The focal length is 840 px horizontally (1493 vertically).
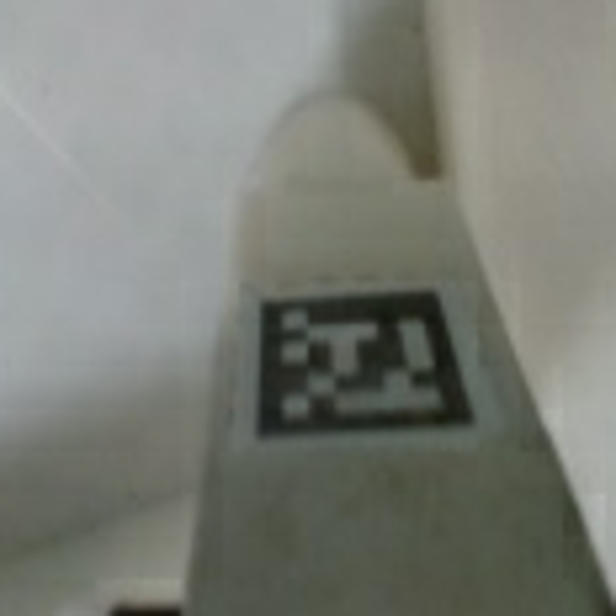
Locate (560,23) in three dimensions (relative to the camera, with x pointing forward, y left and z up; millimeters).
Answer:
(111, -34, 21)

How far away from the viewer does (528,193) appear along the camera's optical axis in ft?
0.38

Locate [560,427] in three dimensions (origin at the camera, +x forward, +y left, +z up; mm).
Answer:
(123, -37, -10)

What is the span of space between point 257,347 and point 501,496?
28 mm

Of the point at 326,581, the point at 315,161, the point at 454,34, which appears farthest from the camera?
the point at 315,161

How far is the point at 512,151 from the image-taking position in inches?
4.53

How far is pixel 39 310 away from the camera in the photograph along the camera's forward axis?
14.8 cm

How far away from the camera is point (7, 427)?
15.3cm

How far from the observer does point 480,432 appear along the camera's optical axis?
7.8cm

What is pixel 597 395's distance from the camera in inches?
4.81

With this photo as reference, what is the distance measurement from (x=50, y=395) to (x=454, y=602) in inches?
4.09

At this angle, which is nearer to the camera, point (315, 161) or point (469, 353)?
point (469, 353)

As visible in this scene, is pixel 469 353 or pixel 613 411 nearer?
pixel 469 353

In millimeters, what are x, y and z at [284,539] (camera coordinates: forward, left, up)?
(70, 2, -11)

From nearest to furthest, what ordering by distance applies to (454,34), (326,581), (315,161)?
(326,581), (454,34), (315,161)

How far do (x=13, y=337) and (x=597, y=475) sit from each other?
0.10m

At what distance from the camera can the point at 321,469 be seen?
7.5 centimetres

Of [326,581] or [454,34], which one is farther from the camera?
[454,34]

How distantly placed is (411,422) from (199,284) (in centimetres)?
7.4

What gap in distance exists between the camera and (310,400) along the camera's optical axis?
82 mm

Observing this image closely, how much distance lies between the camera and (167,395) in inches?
5.96

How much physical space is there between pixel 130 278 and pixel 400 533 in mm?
87

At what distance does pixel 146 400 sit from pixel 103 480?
1.2 centimetres
